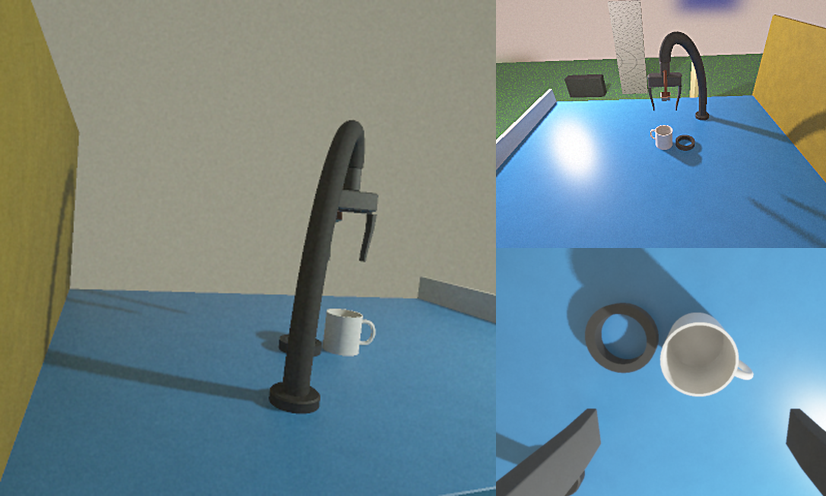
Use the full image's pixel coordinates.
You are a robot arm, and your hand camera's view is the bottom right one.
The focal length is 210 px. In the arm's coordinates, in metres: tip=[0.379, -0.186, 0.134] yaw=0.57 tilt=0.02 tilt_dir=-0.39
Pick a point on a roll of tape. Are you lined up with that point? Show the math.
Roll of tape: at (603, 352)
Spot straight below the gripper: (690, 334)
Error right in the image: about -0.134 m
Error up in the image: about -0.026 m
Image right, in the arm's axes = (cos(yaw), sin(yaw)) = (cos(0.57), sin(0.57)) = (0.842, 0.540)
Image up, in the arm's axes = (-sin(yaw), cos(yaw)) = (-0.540, 0.842)
Move = error right * image right + error up * image up = -0.134 * (0.842, 0.540) + (-0.026) * (-0.540, 0.842) = (-0.099, -0.094) m
Goal = tip + move = (0.379, -0.186) + (-0.099, -0.094) = (0.280, -0.280) m
Length of the move = sqrt((-0.099)^2 + (-0.094)^2) = 0.137 m
Lined up (within 0.02 m)? 0.137 >= 0.02, so no
